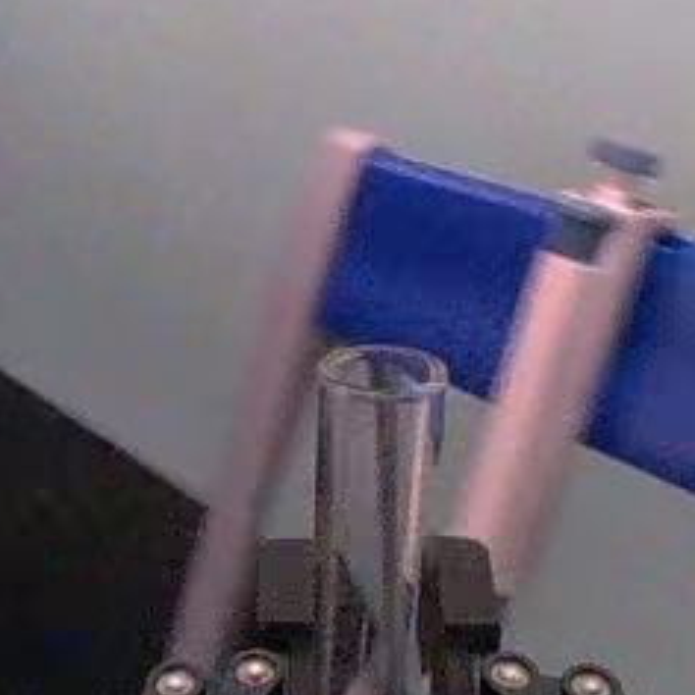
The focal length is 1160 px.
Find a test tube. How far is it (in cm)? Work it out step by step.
Position in the image: (363, 546)
Endpoints: (315, 575), (418, 578)
Size in pixels = √((418 - 315)² + (578 - 575)²) = 103 px
True size ≈ 1.3 cm
Distance = focal length × true size / size in pixels = 1160 × 1.3 / 103 = 14.6 cm
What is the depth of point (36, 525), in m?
0.66
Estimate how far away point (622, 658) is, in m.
0.50
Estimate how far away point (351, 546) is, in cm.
14.3
